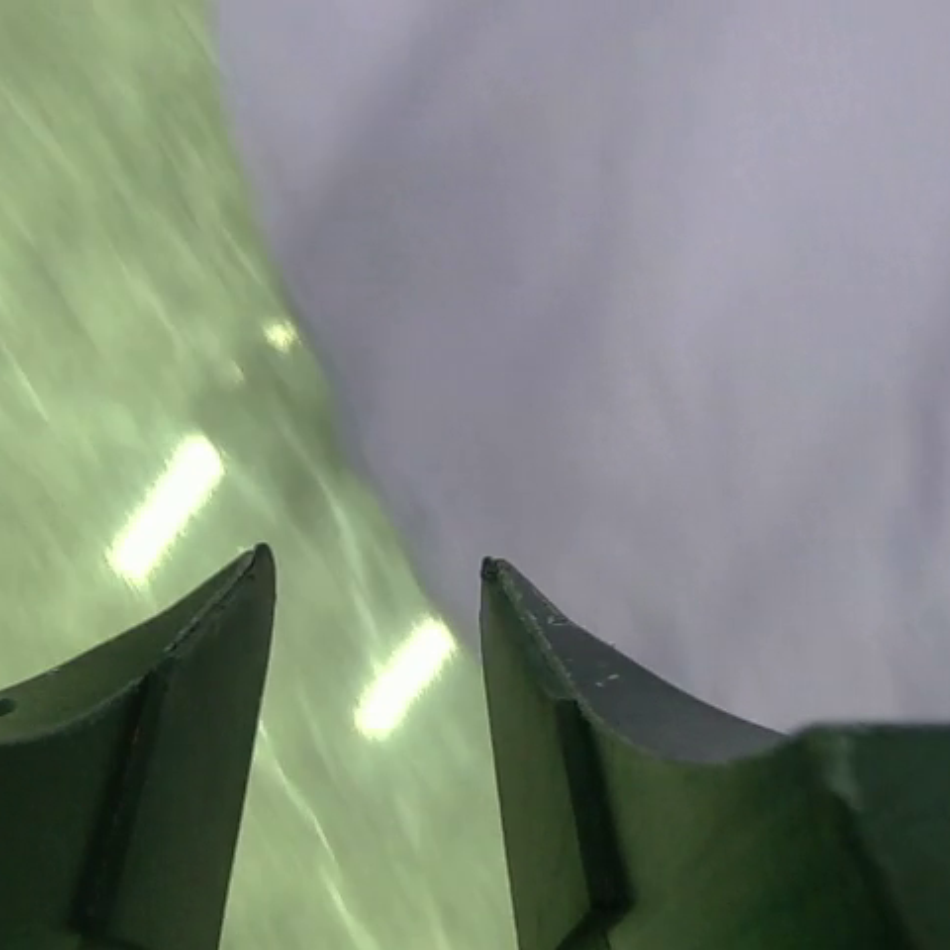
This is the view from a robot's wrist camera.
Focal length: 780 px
jaw tip to the lavender cloth seen at x=667, y=285 distance - 14.8 cm
